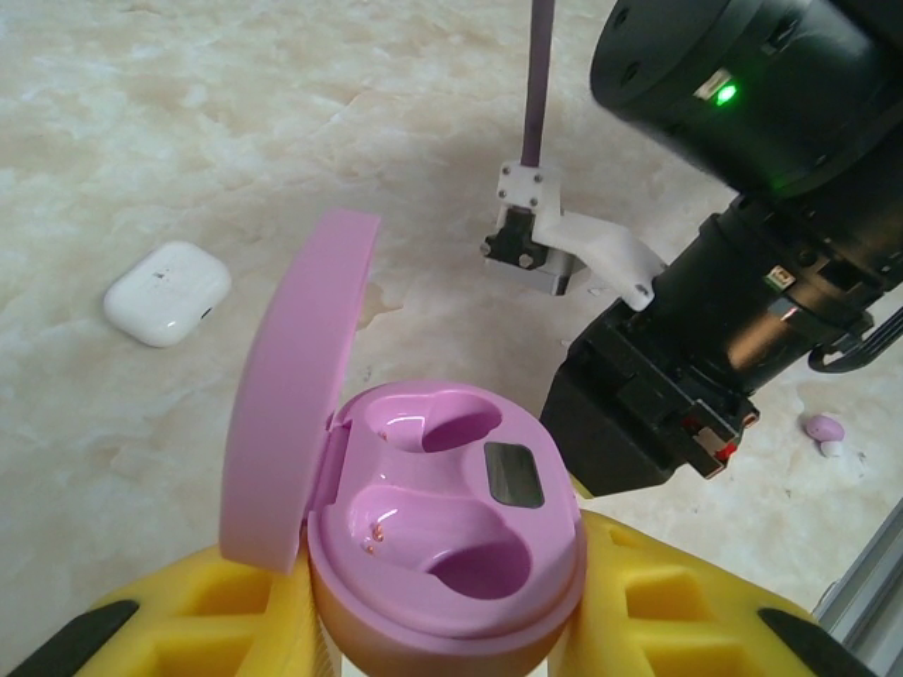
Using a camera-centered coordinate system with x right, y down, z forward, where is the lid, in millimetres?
(-16, 5, 60)
